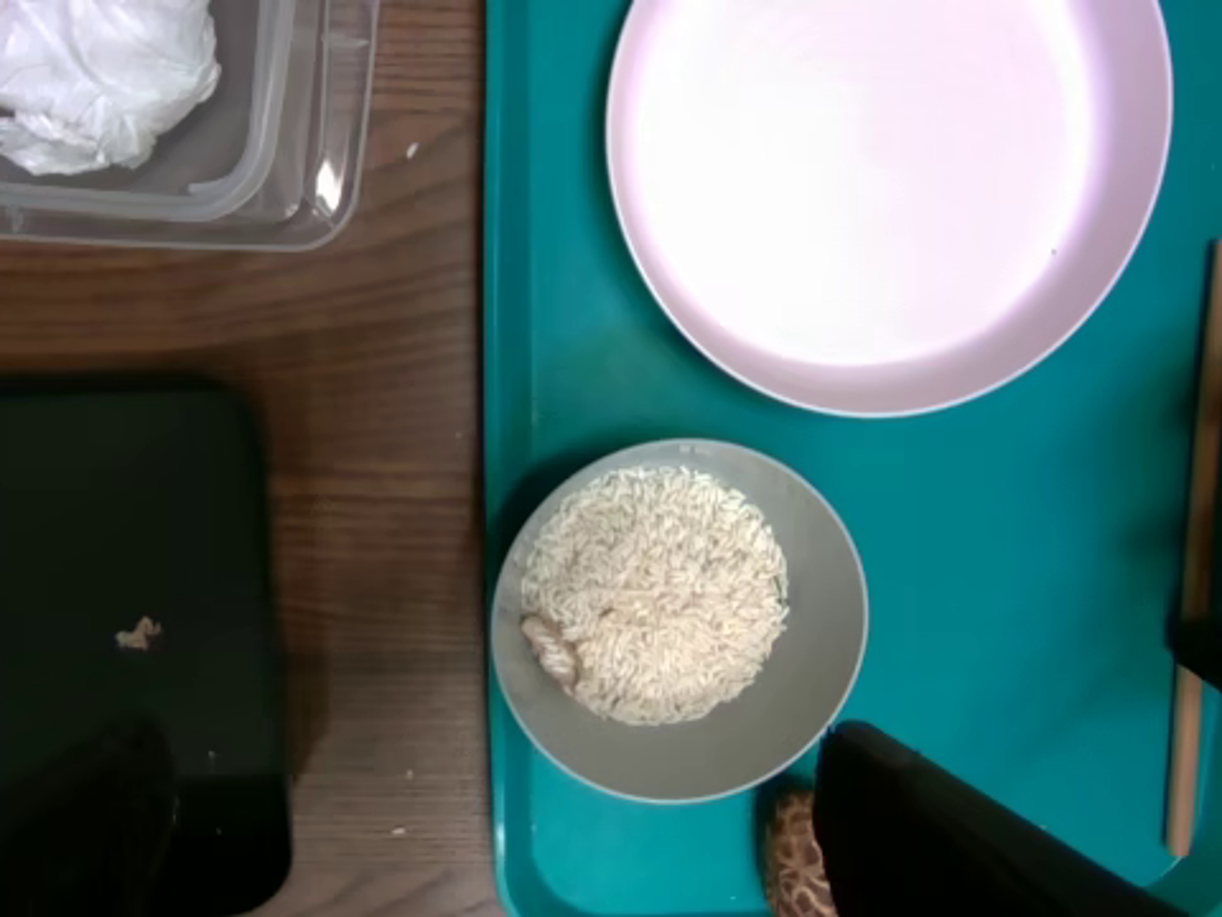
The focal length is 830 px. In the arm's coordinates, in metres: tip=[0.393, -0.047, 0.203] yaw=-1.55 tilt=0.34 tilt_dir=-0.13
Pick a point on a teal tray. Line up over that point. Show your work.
Teal tray: pixel (1009, 497)
Going straight down, the gripper lands at: (468, 484)
Error right in the picture ≈ 0.203 m
Error up in the picture ≈ -0.004 m
Picture right, in the arm's axes = (cos(yaw), sin(yaw)) = (cos(-1.55), sin(-1.55)) = (0.021, -1.000)
Picture up, in the arm's axes = (-sin(yaw), cos(yaw)) = (1.000, 0.021)
Move = error right · picture right + error up · picture up = 0.203 · (0.021, -1.000) + (-0.004) · (1.000, 0.021) = (0.000, -0.203) m
Goal = tip + move = (0.393, -0.047) + (0.000, -0.203) = (0.393, -0.250) m
Length of the move = √(0.000² + (-0.203)²) = 0.203 m
Lined up before the move (within 0.02 m)? 0.203 ≥ 0.02, so no
